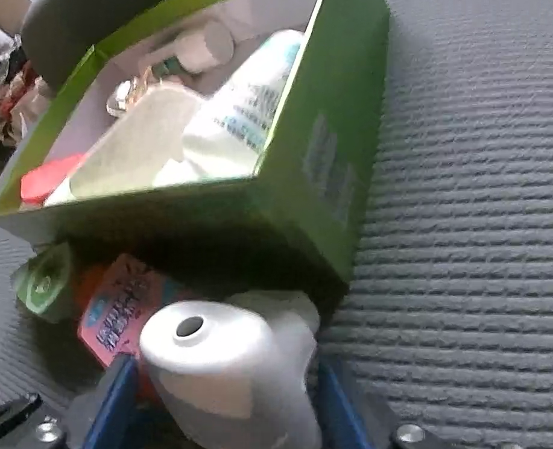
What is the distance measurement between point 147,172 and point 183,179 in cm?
4.5

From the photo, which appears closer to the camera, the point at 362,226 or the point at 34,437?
the point at 34,437

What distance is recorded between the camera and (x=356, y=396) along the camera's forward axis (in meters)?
0.09

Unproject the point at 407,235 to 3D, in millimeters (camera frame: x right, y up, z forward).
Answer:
(50, -3, 137)

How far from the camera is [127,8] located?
0.48 m

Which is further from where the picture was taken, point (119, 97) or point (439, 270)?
point (119, 97)

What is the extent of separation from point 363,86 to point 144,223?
4.52 inches

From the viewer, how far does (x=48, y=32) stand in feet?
1.77

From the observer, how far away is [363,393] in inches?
3.57

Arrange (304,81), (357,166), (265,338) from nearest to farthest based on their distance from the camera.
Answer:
(265,338) < (304,81) < (357,166)

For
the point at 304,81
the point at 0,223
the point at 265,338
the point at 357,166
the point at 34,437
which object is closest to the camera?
the point at 34,437

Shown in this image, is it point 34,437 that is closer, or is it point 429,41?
point 34,437

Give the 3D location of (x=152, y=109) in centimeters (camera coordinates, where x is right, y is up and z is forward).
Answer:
(-6.2, 6.1, 17.8)

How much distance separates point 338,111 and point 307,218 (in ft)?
0.16

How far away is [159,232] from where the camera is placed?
0.495 ft

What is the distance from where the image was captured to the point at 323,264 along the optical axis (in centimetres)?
13.2

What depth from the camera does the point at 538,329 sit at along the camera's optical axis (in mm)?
96

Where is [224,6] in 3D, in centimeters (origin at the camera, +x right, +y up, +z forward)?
(-3.6, 17.7, 25.9)

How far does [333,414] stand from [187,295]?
7.0cm

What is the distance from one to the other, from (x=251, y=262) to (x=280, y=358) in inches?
2.53

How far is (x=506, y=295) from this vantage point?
0.11 metres

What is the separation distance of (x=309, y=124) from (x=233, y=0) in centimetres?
20.2

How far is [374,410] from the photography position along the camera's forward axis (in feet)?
0.27
